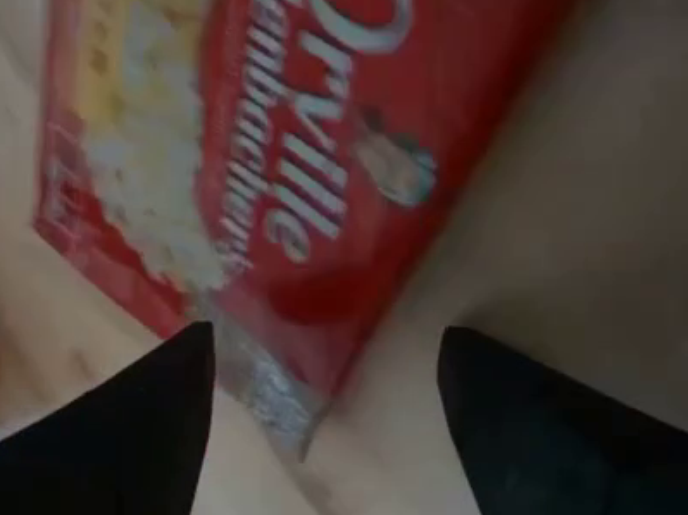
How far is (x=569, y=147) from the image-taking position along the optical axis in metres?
0.09

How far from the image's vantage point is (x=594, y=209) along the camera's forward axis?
0.09 m

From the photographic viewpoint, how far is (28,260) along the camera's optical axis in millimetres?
193

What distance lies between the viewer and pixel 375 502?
0.14 meters

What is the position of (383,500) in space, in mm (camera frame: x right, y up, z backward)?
(9, -59, -137)

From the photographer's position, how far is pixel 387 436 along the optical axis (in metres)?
0.13

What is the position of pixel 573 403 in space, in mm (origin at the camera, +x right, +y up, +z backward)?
(29, -19, -75)

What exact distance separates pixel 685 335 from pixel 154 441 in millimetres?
80

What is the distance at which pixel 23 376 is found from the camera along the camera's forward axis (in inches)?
9.01

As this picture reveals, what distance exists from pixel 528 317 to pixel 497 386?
0.02m

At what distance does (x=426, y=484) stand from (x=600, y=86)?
0.09 metres

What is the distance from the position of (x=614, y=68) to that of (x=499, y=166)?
22 mm

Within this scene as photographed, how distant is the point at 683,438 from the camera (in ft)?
0.22

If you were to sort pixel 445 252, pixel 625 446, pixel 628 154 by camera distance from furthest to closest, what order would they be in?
pixel 445 252, pixel 628 154, pixel 625 446

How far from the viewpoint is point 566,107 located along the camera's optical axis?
88 mm

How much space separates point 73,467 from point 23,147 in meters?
0.15

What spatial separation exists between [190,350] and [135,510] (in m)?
0.03

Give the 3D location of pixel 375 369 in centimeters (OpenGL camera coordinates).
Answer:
(0.6, -2.5, -12.5)

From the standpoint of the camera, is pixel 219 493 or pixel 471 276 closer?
pixel 471 276

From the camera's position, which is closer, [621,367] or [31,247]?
[621,367]

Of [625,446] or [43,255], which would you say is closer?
[625,446]

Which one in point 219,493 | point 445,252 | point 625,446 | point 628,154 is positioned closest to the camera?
point 625,446

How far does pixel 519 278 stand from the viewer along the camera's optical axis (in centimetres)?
10.1
